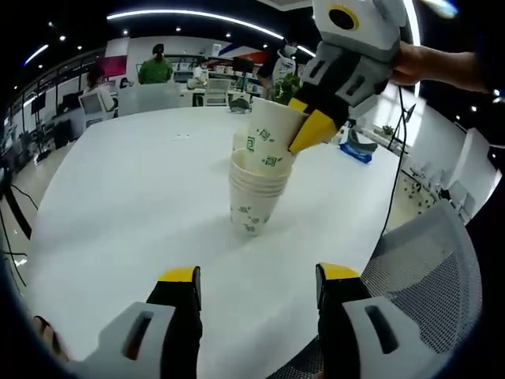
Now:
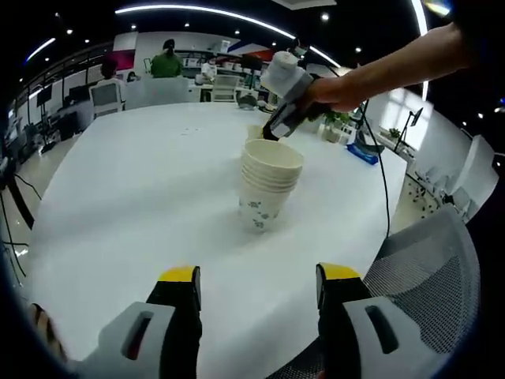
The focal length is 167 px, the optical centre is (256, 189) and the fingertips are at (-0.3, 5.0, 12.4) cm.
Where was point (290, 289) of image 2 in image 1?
[289, 292]
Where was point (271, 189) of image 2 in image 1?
[260, 194]
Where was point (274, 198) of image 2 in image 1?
[264, 203]
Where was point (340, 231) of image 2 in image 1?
[335, 232]
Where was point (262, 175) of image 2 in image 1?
[250, 181]
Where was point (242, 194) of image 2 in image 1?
[232, 199]
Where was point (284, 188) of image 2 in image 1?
[273, 192]
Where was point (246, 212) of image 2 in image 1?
[237, 216]
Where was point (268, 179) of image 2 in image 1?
[257, 185]
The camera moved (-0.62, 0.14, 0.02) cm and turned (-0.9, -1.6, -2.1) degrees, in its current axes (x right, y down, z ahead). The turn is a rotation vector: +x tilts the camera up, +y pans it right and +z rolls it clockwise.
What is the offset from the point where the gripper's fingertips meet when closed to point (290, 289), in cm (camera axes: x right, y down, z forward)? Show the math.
In image 1: (289, 292)
Lens distortion: too large to triangulate
Depth ≈ 17.5 cm
Right of the camera ≈ 4.2 cm
Down from the camera ≈ 12.2 cm
Offset = (right, down, depth) - fingertips = (4.2, 12.2, 17.5) - (-0.3, 5.0, 12.4) = (4.5, 7.2, 5.1) cm
Would the fingertips close on that exact spot? no
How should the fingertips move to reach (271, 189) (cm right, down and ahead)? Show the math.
In image 1: (260, 194)
Lens distortion: small
With the camera's turn undone = (260, 194) rotated by (0.9, 1.6, 2.1) degrees = (265, 192)
Disparity in x = 265 - 271 = -6 px, too small to triangulate
Depth ≈ 18.8 cm
Right of the camera = (x - centre x) * depth / focal length = (271 - 256) * 18.8 / 167 = 1.7 cm
Down from the camera = (y - centre y) * depth / focal length = (189 - 189) * 18.8 / 167 = 0.0 cm
Offset = (right, down, depth) - fingertips = (1.7, 0.0, 18.8) - (-0.3, 5.0, 12.4) = (2.0, -5.0, 6.4) cm
Would the fingertips close on that exact spot? no
